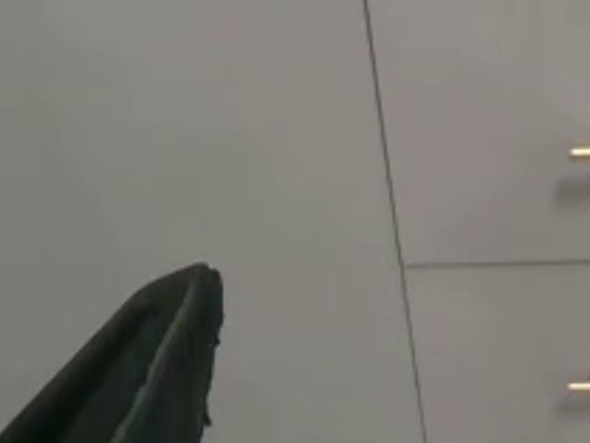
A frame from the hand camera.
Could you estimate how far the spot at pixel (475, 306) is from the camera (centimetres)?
72.6 cm
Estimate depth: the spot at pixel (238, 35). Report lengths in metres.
0.643 m
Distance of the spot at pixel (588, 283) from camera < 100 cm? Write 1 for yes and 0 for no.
1
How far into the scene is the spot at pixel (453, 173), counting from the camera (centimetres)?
66.4 cm
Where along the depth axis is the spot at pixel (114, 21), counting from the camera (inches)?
25.9 in
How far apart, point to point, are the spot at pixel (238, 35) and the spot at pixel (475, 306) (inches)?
10.6 in
